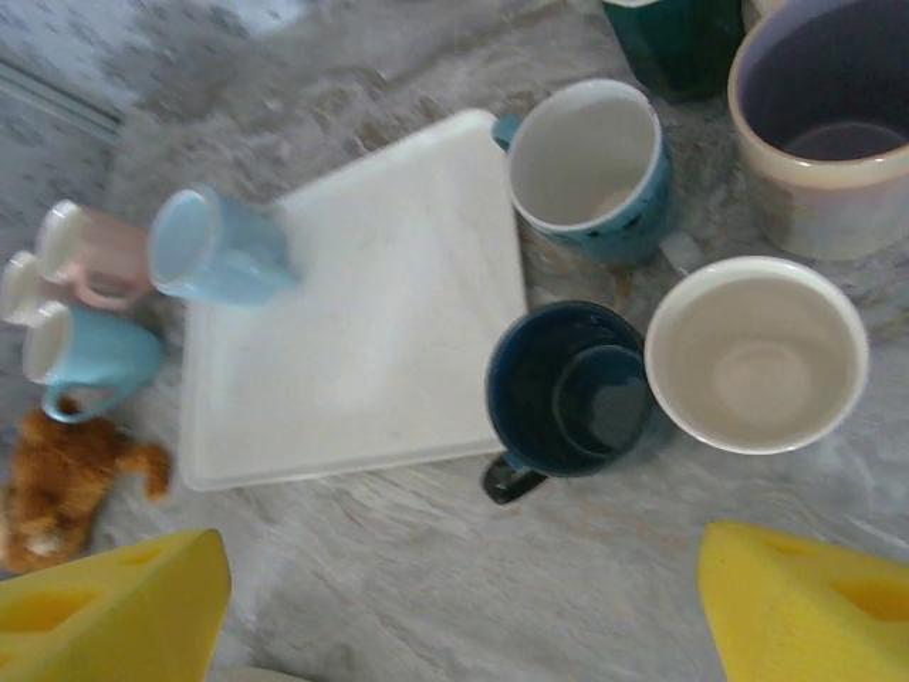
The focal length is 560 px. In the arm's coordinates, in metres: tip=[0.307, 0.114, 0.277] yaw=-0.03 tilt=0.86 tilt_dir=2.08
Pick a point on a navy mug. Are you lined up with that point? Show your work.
Navy mug: at (570, 398)
Spot straight below the gripper: (697, 506)
Gap right in the image ≈ -0.069 m
Gap up in the image ≈ 0.067 m
Image right, in the arm's axes = (cos(yaw), sin(yaw)) = (cos(-0.03), sin(-0.03)) = (1.000, -0.030)
Image up, in the arm's axes = (-sin(yaw), cos(yaw)) = (0.030, 1.000)
Move = gap right · image right + gap up · image up = -0.069 · (1.000, -0.030) + 0.067 · (0.030, 1.000) = (-0.067, 0.069) m
Goal = tip + move = (0.307, 0.114) + (-0.067, 0.069) = (0.240, 0.183) m
Distance to move = √((-0.067)² + 0.069²) = 0.096 m
Lined up (within 0.02 m)? 0.096 ≥ 0.02, so no
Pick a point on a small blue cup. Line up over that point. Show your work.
Small blue cup: at (216, 249)
Spot straight below the gripper: (697, 506)
Gap right in the image ≈ -0.339 m
Gap up in the image ≈ 0.210 m
Image right, in the arm's axes = (cos(yaw), sin(yaw)) = (cos(-0.03), sin(-0.03)) = (1.000, -0.030)
Image up, in the arm's axes = (-sin(yaw), cos(yaw)) = (0.030, 1.000)
Move = gap right · image right + gap up · image up = -0.339 · (1.000, -0.030) + 0.210 · (0.030, 1.000) = (-0.333, 0.220) m
Goal = tip + move = (0.307, 0.114) + (-0.333, 0.220) = (-0.026, 0.334) m
Distance to move = √((-0.333)² + 0.220²) = 0.399 m
Already lined up (within 0.02 m)? 0.399 ≥ 0.02, so no
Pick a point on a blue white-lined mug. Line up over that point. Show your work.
Blue white-lined mug: at (588, 155)
Spot straight below the gripper: (697, 506)
Gap right in the image ≈ -0.028 m
Gap up in the image ≈ 0.201 m
Image right, in the arm's axes = (cos(yaw), sin(yaw)) = (cos(-0.03), sin(-0.03)) = (1.000, -0.030)
Image up, in the arm's axes = (-sin(yaw), cos(yaw)) = (0.030, 1.000)
Move = gap right · image right + gap up · image up = -0.028 · (1.000, -0.030) + 0.201 · (0.030, 1.000) = (-0.022, 0.202) m
Goal = tip + move = (0.307, 0.114) + (-0.022, 0.202) = (0.285, 0.316) m
Distance to move = √((-0.022)² + 0.202²) = 0.203 m
Already lined up (within 0.02 m)? 0.203 ≥ 0.02, so no
